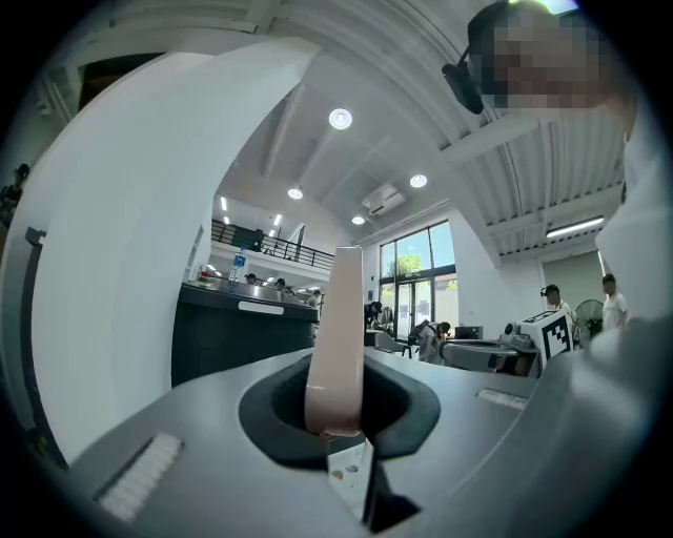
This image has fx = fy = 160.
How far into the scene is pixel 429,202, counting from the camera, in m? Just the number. 4.767
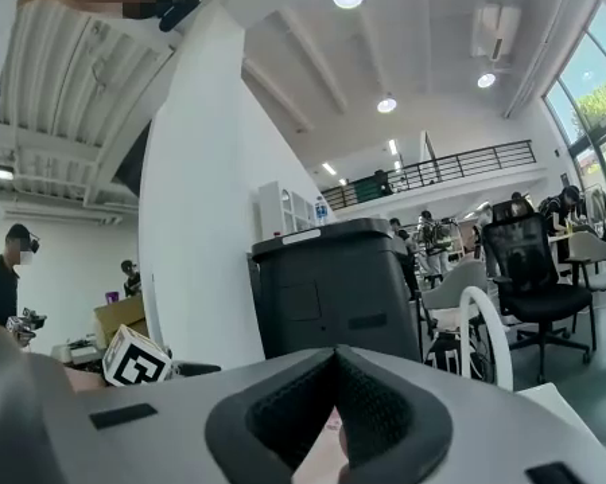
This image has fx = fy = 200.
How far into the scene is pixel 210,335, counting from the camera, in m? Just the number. 0.537
